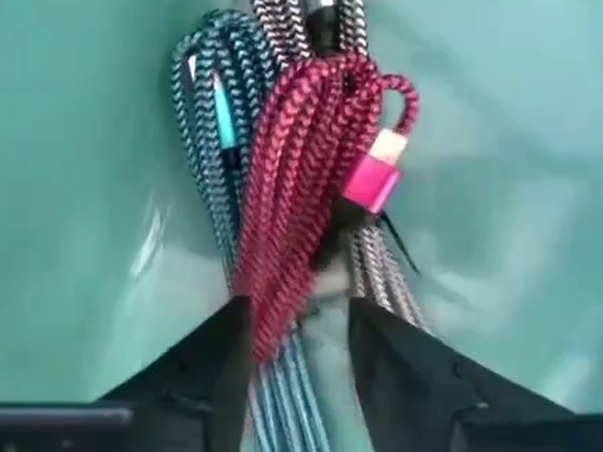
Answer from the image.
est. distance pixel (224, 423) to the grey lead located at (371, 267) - 6cm
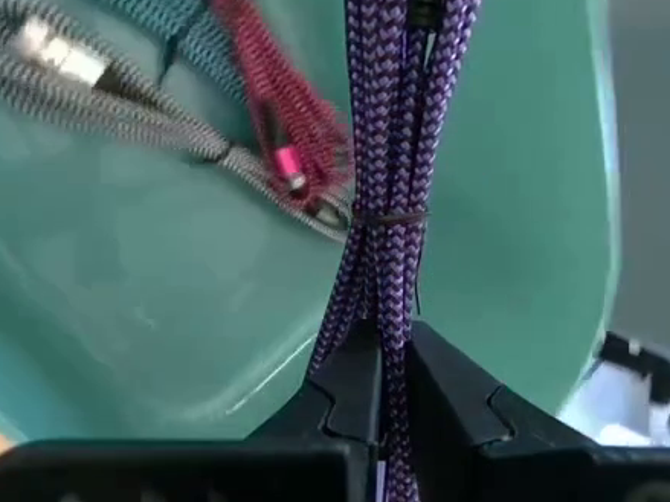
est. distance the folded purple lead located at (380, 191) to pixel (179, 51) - 14cm
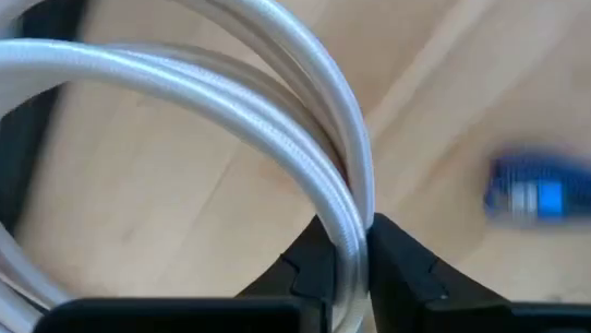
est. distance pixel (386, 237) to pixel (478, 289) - 3cm
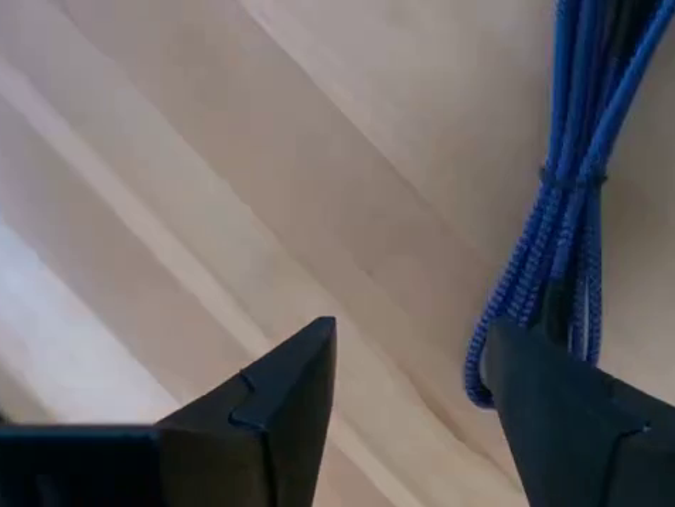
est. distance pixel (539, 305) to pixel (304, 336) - 8cm
